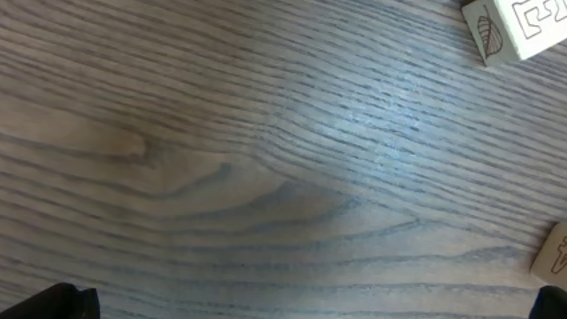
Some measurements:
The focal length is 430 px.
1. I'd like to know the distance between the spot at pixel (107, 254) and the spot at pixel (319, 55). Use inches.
5.3 inches.
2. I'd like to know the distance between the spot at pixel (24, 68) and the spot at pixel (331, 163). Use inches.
5.6 inches.
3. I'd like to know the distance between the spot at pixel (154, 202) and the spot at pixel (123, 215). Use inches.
0.6 inches.
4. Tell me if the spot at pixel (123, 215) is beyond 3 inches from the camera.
Yes.
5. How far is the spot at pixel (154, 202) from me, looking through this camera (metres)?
0.201 metres.
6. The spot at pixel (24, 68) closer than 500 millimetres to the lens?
Yes.
